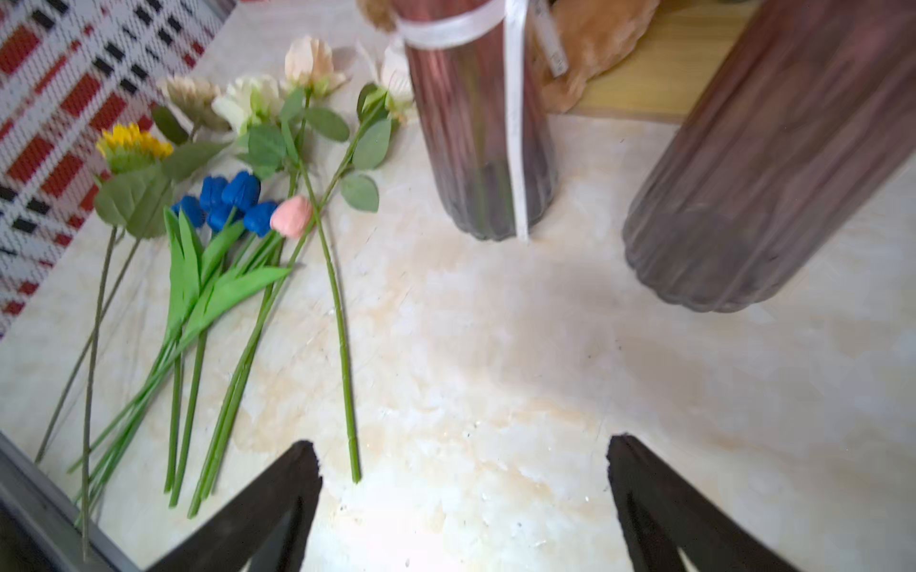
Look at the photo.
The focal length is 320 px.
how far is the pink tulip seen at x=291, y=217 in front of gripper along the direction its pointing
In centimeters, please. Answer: 26 centimeters
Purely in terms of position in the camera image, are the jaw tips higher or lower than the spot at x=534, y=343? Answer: Lower
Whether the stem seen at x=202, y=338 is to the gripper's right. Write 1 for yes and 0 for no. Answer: 0
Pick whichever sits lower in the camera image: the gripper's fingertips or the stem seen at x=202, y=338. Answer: The gripper's fingertips
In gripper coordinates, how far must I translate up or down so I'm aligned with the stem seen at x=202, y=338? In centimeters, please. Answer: Down by 12 centimeters
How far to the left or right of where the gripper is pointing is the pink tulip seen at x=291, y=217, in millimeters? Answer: Left by 181 millimeters
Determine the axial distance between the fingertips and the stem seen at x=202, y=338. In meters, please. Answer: 0.22 meters
